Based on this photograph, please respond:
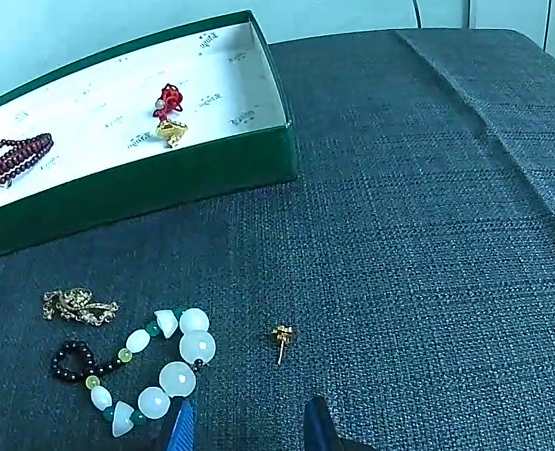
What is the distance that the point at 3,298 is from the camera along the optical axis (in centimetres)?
20.2

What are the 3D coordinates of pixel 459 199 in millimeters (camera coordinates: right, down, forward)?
(92, -16, 203)

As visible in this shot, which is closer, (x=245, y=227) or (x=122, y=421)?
(x=122, y=421)

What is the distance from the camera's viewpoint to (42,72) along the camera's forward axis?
1.271 ft

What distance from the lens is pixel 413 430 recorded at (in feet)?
0.424

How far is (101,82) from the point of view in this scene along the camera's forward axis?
0.364m

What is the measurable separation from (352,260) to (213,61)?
0.251 metres

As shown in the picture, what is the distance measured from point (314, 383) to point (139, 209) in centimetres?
13.5

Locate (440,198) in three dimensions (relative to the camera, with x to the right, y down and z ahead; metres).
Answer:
(0.082, -0.016, 0.205)

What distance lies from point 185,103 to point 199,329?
201mm

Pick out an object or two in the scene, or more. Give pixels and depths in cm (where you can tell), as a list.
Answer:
- box [84, 205]: 21.3 cm
- white-and-green bead bracelet [179, 381]
- gold ear stud [282, 338]: 15.9 cm
- cloth-covered round table [456, 247]: 18.3 cm

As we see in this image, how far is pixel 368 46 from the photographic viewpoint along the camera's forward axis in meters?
0.343

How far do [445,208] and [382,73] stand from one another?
0.148 m

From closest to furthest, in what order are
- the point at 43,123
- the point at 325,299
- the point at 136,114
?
the point at 325,299 < the point at 136,114 < the point at 43,123

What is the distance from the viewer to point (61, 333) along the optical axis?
179mm

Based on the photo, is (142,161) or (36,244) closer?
(142,161)

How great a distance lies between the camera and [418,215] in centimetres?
19.8

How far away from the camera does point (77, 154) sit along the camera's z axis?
0.946ft
